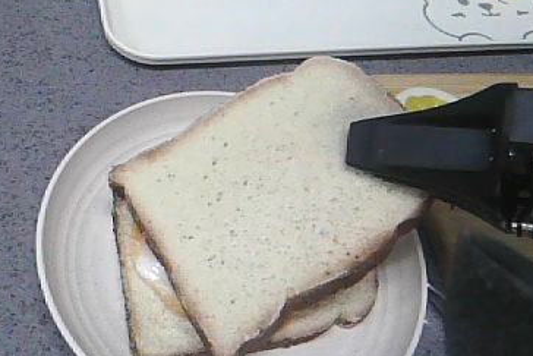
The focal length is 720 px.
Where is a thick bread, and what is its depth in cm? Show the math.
Pixel: (256, 219)
Opposite edges: (228, 103), (337, 287)
Size in the image = sqrt((337 - 228)^2 + (287 - 103)^2) = 214 px
Actual size: about 10.8 cm
Distance = focal length * actual size / size in the image = 720 * 10.8 / 214 = 36.3 cm
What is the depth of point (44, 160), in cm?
40.7
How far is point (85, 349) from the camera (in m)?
0.32
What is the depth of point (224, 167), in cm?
35.6
